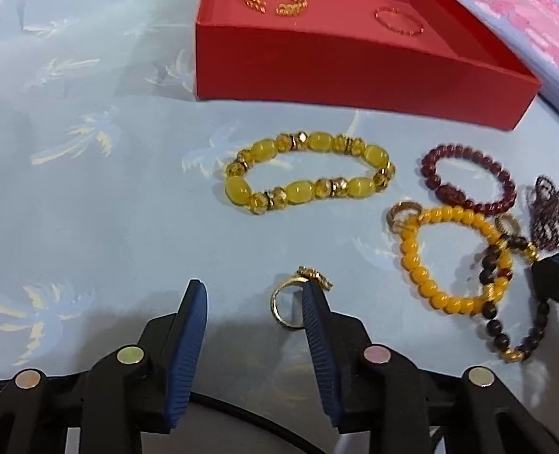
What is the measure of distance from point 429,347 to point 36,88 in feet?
0.898

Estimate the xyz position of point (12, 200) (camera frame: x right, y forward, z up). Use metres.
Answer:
(-0.132, 0.139, 0.011)

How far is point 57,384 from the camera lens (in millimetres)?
68

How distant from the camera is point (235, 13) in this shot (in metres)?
0.260

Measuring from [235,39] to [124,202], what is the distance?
0.320ft

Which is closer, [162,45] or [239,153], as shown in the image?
[239,153]

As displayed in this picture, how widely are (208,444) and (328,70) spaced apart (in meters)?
0.185

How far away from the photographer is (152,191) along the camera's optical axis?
15.5 centimetres

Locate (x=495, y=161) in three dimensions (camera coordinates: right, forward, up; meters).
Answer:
(0.141, 0.196, 0.039)

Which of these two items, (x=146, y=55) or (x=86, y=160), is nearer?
(x=86, y=160)

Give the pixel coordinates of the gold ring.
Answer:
[290, 301]

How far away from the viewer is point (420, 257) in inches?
6.12

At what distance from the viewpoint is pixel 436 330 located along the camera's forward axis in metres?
0.137

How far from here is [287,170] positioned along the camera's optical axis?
173 millimetres

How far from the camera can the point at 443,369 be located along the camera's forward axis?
12.8 centimetres

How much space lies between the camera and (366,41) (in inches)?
6.46

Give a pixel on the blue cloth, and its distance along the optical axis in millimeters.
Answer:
(22, 196), 141 millimeters

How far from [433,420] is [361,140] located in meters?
0.146

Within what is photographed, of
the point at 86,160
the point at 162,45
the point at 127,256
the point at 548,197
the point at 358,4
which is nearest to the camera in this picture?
the point at 127,256
